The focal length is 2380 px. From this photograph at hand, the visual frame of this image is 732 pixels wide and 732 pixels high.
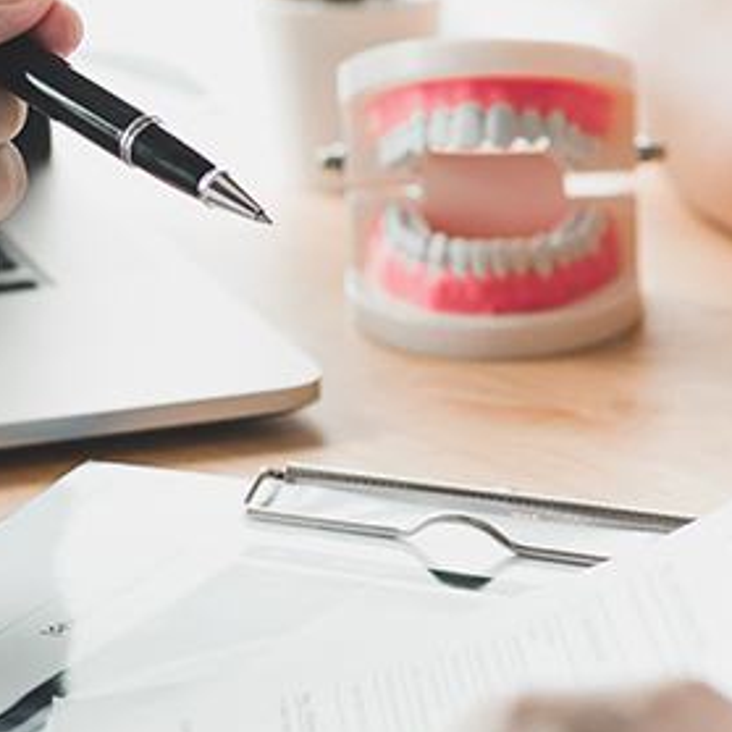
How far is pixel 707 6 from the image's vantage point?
1.13 metres

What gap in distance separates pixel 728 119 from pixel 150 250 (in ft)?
0.87

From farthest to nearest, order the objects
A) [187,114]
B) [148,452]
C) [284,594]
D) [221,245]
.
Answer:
[187,114] → [221,245] → [148,452] → [284,594]

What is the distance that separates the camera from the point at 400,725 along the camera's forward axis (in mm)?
577

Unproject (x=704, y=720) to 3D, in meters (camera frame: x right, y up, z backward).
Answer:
(0.07, -0.07, -0.50)

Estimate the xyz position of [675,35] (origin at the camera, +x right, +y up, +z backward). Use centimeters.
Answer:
(15, 16, -113)

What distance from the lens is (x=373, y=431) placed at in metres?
0.87

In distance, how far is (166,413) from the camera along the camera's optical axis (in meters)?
0.84

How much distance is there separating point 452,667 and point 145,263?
42 centimetres

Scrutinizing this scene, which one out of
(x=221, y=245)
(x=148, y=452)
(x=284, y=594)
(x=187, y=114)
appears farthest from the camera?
(x=187, y=114)

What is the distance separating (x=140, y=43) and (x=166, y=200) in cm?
34

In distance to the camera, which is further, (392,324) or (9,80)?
(392,324)

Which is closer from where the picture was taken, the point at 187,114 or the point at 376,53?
the point at 376,53

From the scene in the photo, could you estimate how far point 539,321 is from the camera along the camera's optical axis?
3.05 ft

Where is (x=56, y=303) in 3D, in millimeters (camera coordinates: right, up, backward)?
(-123, 25, -948)

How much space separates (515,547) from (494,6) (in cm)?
81

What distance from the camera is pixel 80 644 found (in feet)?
2.18

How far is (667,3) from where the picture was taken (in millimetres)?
1147

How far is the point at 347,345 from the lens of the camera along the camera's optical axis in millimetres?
956

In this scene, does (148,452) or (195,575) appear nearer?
(195,575)

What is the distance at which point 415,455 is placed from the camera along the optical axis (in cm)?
85

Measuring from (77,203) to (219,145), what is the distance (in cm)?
15

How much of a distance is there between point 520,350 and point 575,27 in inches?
20.4
